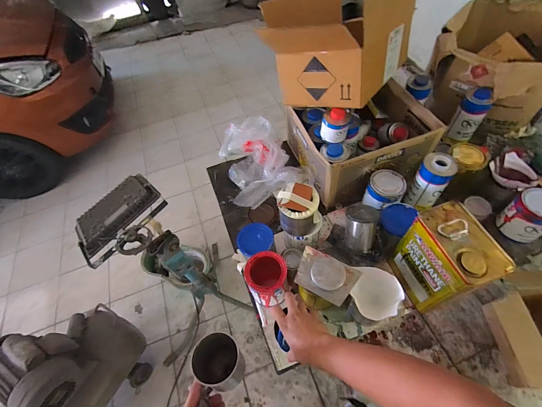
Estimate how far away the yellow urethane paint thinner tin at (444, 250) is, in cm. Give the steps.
Edges: (395, 276), (486, 230)
True span ≈ 23.9 cm
Apparent span = √((486 - 395)² + (276 - 230)²) = 102 px
Focal length ≈ 270 px
Distance = focal length · true span / apparent span = 270 · 23.9 / 102 = 63.3 cm
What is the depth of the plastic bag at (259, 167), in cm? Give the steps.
Edges: (242, 121), (276, 196)
True span ≈ 28.5 cm
Apparent span = √((276 - 242)² + (196 - 121)²) = 82 px
Distance = focal length · true span / apparent span = 270 · 28.5 / 82 = 93.8 cm
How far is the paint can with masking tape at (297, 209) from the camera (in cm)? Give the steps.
Edges: (297, 182), (297, 236)
True span ≈ 13.6 cm
Apparent span = 236 - 182 = 54 px
Distance = focal length · true span / apparent span = 270 · 13.6 / 54 = 68.0 cm
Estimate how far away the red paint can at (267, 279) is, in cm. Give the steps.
Edges: (266, 251), (266, 307)
True span ≈ 14.8 cm
Apparent span = 307 - 251 = 56 px
Distance = focal length · true span / apparent span = 270 · 14.8 / 56 = 71.4 cm
